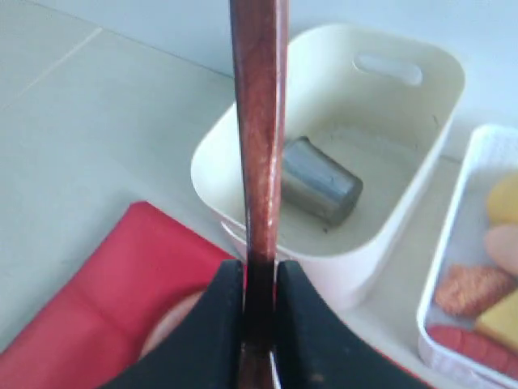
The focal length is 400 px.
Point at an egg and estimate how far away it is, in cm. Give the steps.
Position in the image: (500, 239)
Edge pixels: (501, 225), (501, 267)
Apparent size = 267 - 225 = 42 px
Real size: about 3.7 cm
Distance from the camera = focal length * real size / apparent size = 400 * 3.7 / 42 = 35.2 cm
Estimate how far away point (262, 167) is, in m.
0.083
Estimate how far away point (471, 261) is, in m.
0.393
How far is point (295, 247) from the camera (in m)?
0.441
